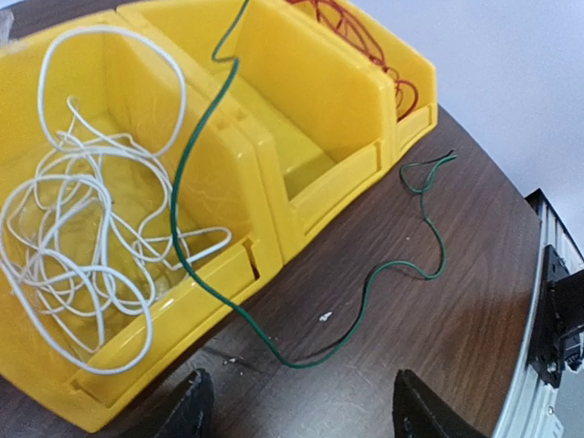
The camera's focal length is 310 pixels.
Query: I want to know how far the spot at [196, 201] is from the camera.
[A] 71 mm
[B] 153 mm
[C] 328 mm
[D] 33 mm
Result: [B]
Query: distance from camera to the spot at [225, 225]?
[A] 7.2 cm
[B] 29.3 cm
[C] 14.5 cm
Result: [C]
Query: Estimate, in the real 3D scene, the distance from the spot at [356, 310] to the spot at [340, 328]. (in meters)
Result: 0.017 m
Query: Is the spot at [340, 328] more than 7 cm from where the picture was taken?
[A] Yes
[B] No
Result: [A]
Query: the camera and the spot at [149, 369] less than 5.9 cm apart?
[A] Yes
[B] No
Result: [B]
